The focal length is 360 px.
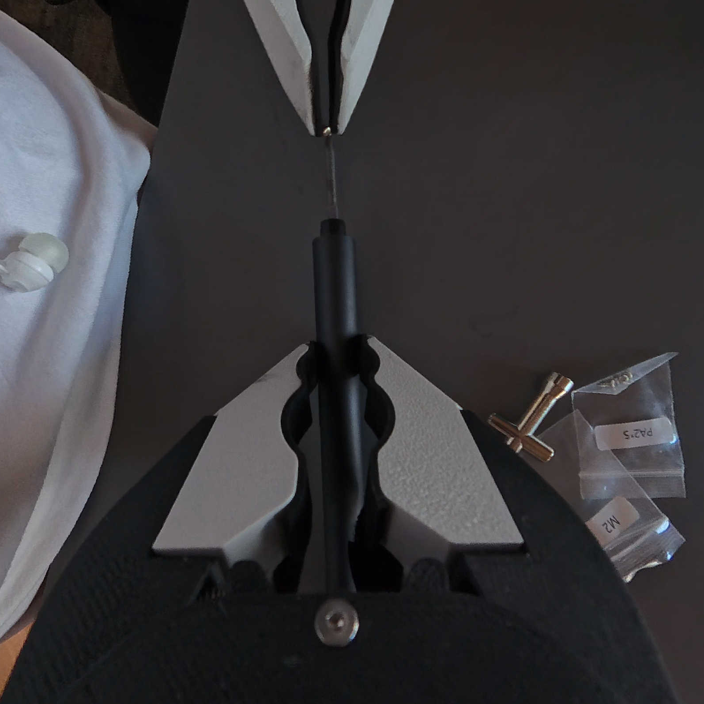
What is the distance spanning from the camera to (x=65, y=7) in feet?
4.461

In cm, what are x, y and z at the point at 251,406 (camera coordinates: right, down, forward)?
(-2.8, 1.6, 9.6)

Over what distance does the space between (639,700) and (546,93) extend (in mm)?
199

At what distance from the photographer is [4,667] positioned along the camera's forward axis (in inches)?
43.24

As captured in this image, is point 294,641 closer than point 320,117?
Yes

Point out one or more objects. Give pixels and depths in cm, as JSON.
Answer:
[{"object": "tiny screw", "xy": [326, 131], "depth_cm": 14.0}]

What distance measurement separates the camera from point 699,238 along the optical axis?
0.153 metres

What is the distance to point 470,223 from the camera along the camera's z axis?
0.519 feet

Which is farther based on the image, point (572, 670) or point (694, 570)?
point (694, 570)

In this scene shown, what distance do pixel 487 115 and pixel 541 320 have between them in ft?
0.300

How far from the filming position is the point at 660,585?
0.462 ft

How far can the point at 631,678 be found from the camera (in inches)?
1.82

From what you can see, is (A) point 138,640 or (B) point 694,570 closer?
(A) point 138,640

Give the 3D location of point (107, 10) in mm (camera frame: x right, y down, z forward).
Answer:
(-573, -788, 869)

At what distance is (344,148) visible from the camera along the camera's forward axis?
0.536 ft

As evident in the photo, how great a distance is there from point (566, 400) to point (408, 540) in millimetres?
114

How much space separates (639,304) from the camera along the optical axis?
5.99 inches

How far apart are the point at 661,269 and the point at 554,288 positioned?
4.3cm
